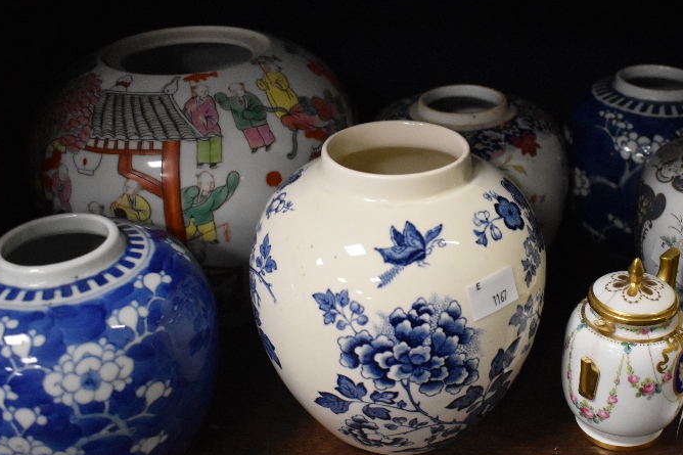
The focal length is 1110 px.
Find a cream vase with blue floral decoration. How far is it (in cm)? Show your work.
Position in the image: (398, 286)
Edges: (398, 121), (398, 452)
Size in pixels = 452 - 121 = 331 px
Real size ≈ 18.2 cm
Depth = focal length · real size / size in pixels = 1110 · 18.2 / 331 = 61.0 cm
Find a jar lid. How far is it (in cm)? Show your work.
Position in the image: (637, 293)
Edges: (591, 307), (675, 281)
Size in pixels = √((675 - 591)² + (307 - 281)²) = 88 px
Real size ≈ 5.2 cm
Depth = focal length · real size / size in pixels = 1110 · 5.2 / 88 = 65.6 cm
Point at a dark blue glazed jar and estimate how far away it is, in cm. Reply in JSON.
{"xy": [72, 357], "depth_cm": 57.4}
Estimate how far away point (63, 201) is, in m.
0.699
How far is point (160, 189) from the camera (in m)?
0.678
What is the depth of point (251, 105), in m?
0.699
